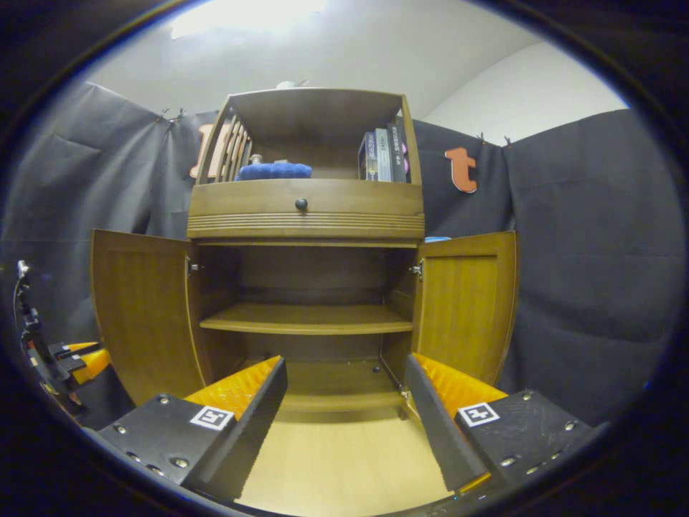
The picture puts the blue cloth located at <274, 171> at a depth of 19.0 inches.
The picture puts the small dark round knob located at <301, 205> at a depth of 17.7 inches.
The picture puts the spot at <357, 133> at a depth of 32.0 inches.
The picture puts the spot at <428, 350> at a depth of 17.1 inches.
